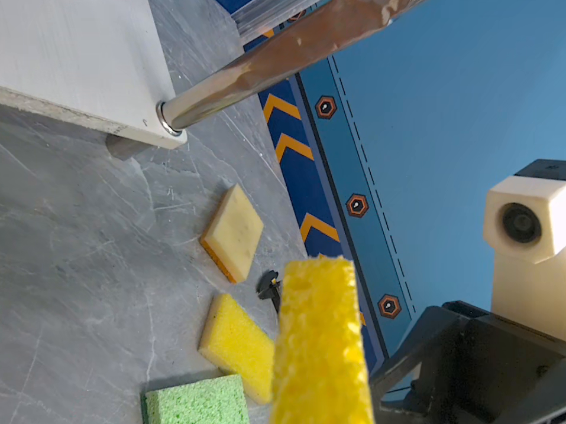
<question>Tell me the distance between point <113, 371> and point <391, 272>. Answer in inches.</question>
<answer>Roughly 21.9 inches.</answer>
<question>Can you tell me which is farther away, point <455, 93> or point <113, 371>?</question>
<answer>It's point <455, 93>.</answer>
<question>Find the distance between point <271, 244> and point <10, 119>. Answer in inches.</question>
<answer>About 14.6 inches.</answer>
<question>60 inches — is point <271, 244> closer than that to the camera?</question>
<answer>yep</answer>
